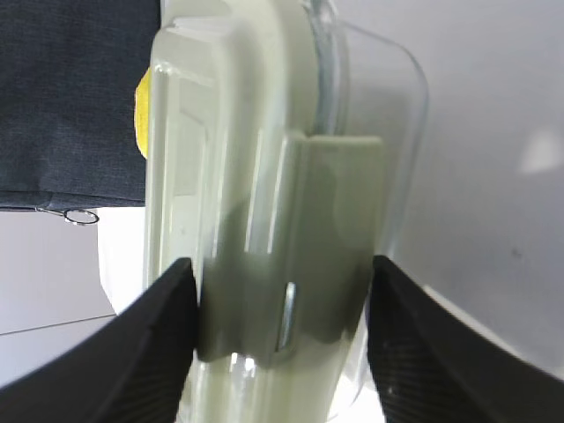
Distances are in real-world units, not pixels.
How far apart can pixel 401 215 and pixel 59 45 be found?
0.29 metres

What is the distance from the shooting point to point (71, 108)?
0.32 metres

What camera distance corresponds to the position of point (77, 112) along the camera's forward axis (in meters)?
0.33

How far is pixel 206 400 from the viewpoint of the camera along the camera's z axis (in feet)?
0.38

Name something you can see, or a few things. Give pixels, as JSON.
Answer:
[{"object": "box", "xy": [265, 176]}]

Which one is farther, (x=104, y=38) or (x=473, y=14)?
(x=104, y=38)

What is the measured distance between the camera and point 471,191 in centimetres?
11.0

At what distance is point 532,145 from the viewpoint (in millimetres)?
96

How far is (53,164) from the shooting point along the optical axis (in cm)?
32.9

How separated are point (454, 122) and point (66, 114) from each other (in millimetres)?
296

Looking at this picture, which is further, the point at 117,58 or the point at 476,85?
the point at 117,58

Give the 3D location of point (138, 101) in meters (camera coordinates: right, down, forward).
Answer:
(-0.087, -0.056, 0.259)

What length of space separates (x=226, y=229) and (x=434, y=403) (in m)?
0.05

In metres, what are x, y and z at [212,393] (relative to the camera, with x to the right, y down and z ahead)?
(-0.019, 0.052, 0.115)

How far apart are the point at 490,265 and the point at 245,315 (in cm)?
6.1

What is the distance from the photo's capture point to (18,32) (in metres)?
0.30

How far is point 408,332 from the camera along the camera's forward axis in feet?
0.29

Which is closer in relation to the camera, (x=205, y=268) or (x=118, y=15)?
(x=205, y=268)
